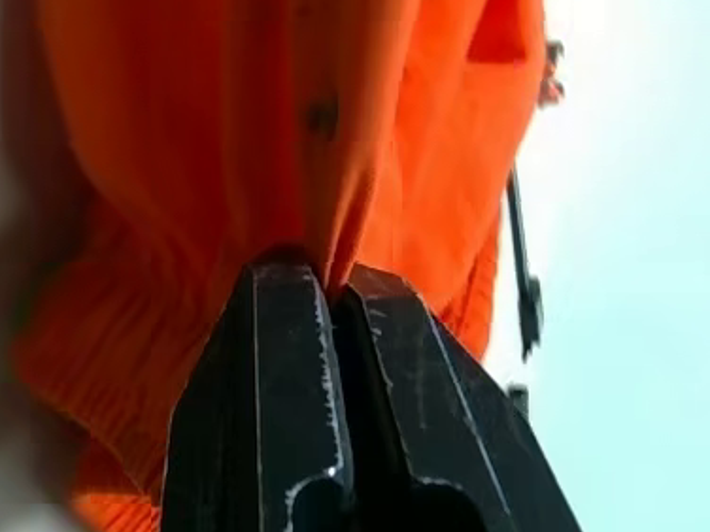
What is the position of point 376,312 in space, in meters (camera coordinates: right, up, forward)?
(0.002, -0.004, 0.074)

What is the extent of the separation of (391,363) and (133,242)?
53mm

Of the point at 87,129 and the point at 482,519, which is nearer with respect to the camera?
the point at 482,519

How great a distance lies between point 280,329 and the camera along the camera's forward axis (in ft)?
0.23

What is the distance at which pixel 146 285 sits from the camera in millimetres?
105

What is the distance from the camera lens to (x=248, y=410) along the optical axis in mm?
63

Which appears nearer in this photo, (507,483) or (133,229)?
(507,483)

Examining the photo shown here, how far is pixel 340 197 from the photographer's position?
0.258 feet

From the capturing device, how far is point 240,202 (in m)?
0.09

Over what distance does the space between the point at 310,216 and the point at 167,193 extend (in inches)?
1.09

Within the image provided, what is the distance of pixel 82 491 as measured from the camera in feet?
0.38

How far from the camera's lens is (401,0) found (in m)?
0.07

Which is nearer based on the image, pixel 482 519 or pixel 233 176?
pixel 482 519

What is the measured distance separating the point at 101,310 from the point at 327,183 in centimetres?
4.6

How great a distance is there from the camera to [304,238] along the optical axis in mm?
82

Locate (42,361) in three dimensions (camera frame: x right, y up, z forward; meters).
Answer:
(-0.045, -0.014, 0.103)

